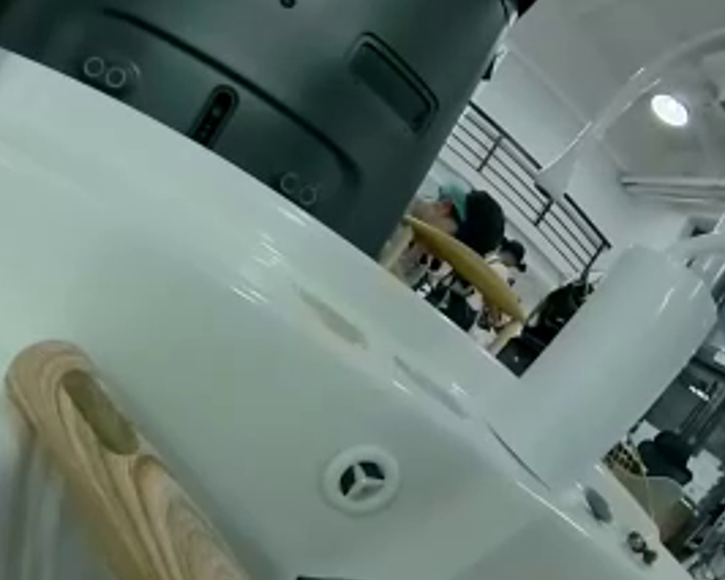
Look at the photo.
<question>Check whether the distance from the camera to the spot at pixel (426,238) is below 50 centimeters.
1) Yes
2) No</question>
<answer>2</answer>
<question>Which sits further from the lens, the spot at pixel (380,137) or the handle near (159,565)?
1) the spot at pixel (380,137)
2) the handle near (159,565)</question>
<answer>1</answer>
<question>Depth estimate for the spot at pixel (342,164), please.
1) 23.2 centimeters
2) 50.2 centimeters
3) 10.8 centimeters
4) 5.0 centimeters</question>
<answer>2</answer>
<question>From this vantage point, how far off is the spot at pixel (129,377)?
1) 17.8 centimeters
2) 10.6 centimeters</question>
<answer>2</answer>
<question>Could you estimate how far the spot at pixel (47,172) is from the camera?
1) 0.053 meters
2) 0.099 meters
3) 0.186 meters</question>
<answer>2</answer>
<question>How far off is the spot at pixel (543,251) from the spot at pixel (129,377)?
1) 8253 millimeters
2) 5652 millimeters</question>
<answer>1</answer>
